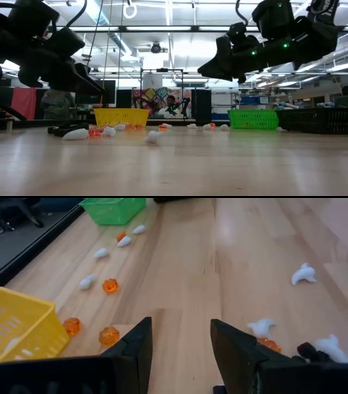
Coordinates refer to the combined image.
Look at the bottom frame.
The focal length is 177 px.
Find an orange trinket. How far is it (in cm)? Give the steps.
Pixel: (109, 335)
Edge pixels: (101, 344), (116, 329)
Apparent span = √((116 − 101)² + (344 − 329)²) = 21 px
Physical span ≈ 2.3 cm
Distance from the camera = focal length × physical span ÷ apparent span = 177 × 2.3 ÷ 21 = 19.4 cm
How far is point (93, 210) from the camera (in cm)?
40.5
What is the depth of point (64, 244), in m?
0.40
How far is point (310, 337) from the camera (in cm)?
17.4
